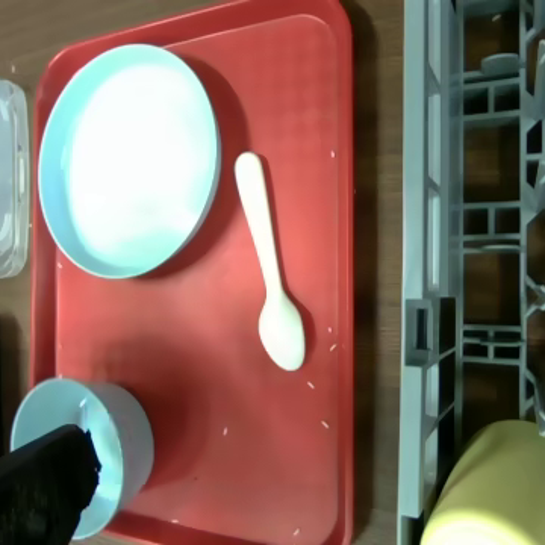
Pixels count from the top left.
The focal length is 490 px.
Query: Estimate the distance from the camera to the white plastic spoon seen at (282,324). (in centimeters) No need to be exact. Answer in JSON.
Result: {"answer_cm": 34}
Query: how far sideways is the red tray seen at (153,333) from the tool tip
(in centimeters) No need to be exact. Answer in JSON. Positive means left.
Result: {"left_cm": 14}
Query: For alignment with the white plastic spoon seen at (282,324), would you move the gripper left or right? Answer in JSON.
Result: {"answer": "left"}
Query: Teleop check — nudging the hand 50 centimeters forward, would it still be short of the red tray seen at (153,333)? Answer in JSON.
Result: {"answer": false}
